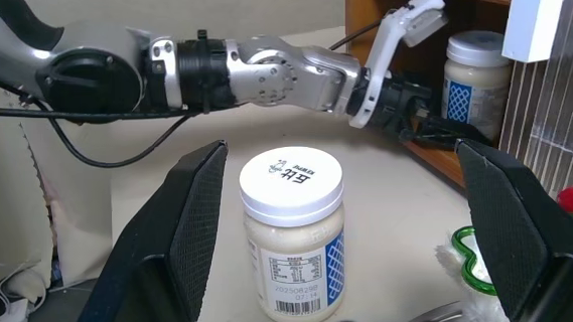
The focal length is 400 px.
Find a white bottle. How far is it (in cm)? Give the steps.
Pixel: (291, 185)
Endpoints: (248, 237), (342, 234)
Apparent size = √((342 − 248)² + (237 − 234)²) = 94 px
True size ≈ 4.9 cm
Distance = focal length × true size / apparent size = 400 × 4.9 / 94 = 20.9 cm
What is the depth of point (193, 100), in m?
0.32
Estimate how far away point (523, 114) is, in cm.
23.9
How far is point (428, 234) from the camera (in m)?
0.28
